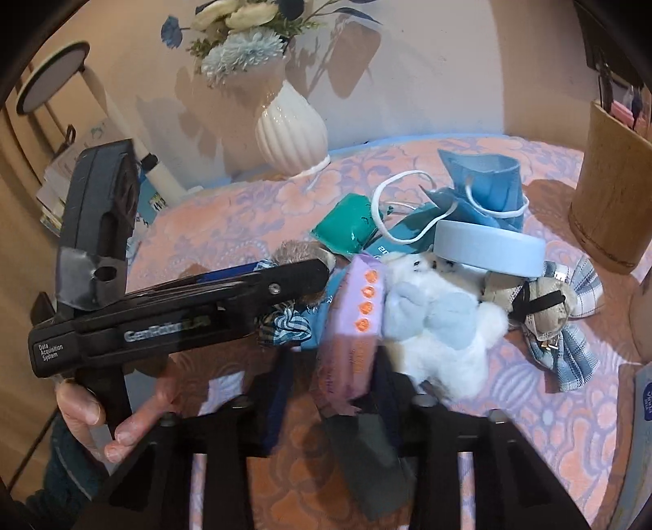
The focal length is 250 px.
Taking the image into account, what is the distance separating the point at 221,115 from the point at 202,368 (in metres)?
0.398

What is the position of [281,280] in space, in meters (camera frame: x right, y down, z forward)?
(-0.023, -0.004, 0.120)

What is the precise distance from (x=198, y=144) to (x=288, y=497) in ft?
1.746

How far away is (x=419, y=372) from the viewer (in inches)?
4.32

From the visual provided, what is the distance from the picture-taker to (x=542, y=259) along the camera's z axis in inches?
3.69

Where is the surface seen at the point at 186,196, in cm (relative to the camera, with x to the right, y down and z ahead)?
(-27.3, -17.6, 40.6)

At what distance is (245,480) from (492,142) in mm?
366

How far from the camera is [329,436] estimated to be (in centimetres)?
12.4

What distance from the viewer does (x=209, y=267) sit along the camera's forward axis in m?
0.257

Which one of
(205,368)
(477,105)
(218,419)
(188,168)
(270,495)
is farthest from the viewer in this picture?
(188,168)

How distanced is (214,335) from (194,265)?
23.0 cm

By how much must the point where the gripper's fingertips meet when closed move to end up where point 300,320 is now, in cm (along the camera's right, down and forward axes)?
(-1.8, -1.8, 1.4)

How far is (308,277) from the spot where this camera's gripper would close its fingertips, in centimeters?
4.4

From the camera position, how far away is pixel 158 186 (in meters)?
0.385

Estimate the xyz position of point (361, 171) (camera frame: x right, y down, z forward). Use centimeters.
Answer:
(3.7, -13.3, 26.4)

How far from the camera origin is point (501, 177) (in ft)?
0.314

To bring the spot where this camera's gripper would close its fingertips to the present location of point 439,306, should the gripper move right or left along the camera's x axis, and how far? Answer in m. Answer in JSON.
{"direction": "right", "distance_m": 0.051}

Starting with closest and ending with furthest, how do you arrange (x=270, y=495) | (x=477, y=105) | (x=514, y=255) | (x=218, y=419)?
(x=218, y=419), (x=514, y=255), (x=270, y=495), (x=477, y=105)

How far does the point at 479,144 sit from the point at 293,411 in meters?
0.338

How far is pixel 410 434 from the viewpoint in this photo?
66 millimetres

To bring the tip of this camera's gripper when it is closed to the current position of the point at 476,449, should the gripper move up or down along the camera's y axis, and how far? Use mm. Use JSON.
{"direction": "down", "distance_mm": 18}

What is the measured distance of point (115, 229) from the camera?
0.085m

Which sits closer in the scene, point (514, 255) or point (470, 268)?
point (514, 255)

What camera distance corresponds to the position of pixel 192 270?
268 millimetres

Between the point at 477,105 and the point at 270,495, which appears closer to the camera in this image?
the point at 270,495

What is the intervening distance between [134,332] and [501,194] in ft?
0.585
